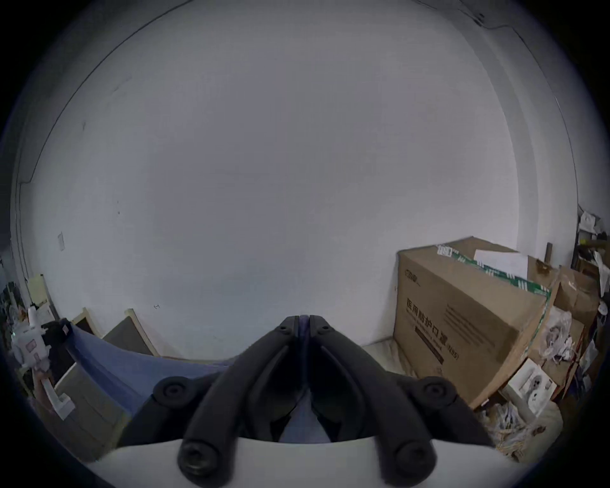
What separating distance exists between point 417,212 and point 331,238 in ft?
1.325

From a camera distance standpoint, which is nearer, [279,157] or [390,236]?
[279,157]

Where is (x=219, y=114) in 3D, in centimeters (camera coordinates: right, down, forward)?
(-34.3, -51.9, 54.6)

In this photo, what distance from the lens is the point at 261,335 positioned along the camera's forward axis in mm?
786

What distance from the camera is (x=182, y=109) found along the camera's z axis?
51.9cm

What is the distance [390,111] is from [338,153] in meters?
0.326

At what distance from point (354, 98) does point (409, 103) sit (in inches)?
10.48

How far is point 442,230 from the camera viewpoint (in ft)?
2.253

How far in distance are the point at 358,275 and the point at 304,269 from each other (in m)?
0.236

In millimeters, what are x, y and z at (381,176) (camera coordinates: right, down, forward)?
(302, -268, 643)

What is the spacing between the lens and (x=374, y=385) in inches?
1.87

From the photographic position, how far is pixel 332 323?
0.793 m

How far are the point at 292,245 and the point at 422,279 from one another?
51.6cm

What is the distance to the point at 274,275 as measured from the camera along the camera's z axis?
2.363 ft

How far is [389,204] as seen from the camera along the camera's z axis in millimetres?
671

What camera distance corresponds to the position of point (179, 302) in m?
0.727

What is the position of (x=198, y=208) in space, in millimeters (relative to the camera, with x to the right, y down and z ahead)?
(-429, -144, 635)

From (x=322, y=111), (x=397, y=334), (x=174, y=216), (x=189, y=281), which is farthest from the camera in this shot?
(x=397, y=334)

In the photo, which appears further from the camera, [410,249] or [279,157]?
[410,249]

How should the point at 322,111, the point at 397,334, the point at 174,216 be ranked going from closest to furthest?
the point at 322,111, the point at 174,216, the point at 397,334

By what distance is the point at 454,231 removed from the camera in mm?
685

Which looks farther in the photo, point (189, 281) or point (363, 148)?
point (189, 281)

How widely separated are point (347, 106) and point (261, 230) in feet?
1.984
